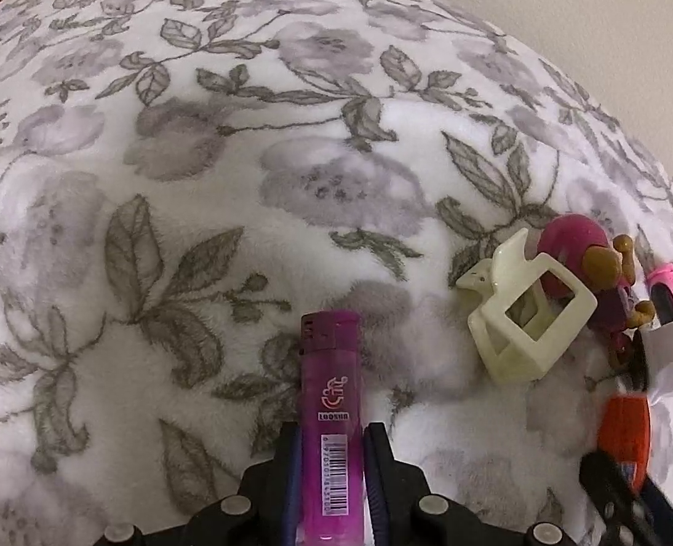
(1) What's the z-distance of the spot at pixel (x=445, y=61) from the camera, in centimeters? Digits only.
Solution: 23.3
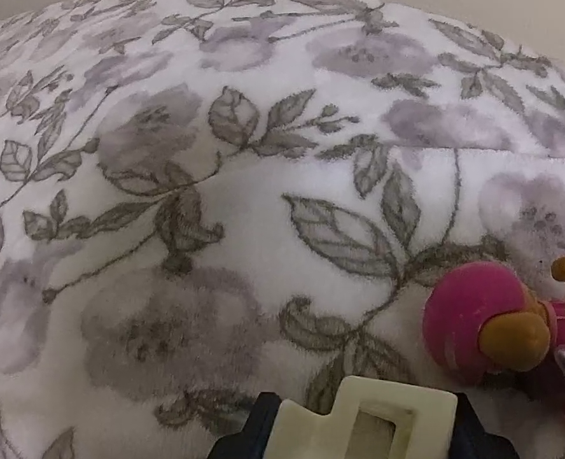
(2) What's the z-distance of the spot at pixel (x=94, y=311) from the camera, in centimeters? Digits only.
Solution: 14.5
